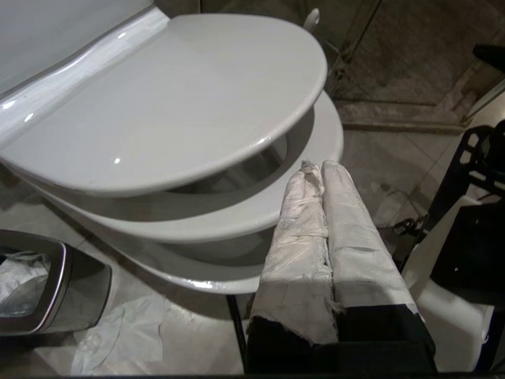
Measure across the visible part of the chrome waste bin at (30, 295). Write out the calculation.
Real span ≈ 18.0 cm
Edge pixels: (30, 233), (30, 334)
Apparent span = 334 - 233 = 101 px
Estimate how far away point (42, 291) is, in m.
0.659
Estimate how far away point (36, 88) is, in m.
0.585
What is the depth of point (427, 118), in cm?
120.3
